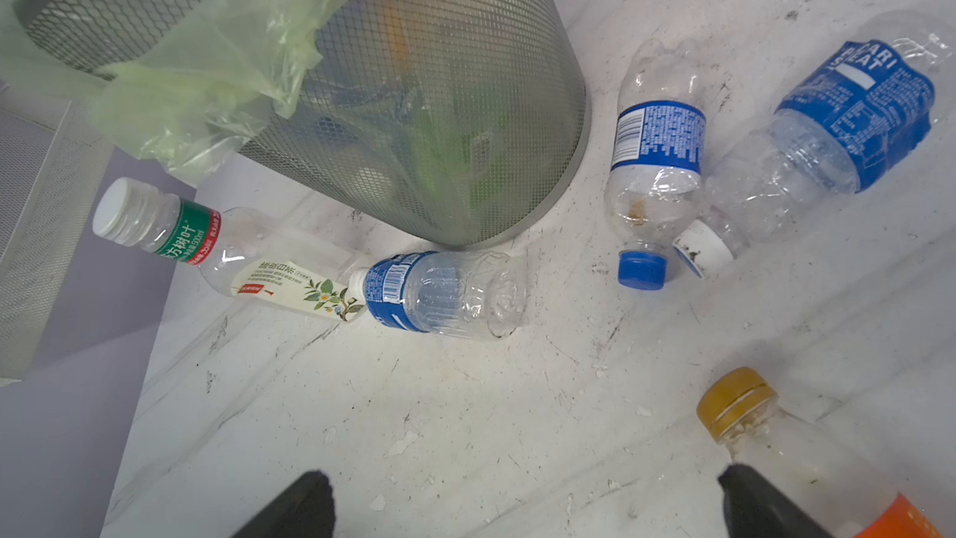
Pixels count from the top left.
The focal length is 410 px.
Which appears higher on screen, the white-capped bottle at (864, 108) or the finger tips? the white-capped bottle at (864, 108)
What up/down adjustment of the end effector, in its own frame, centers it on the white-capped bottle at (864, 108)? up 55 mm
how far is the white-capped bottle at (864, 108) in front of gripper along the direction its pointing 152 mm
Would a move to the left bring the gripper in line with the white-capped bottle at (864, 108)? no
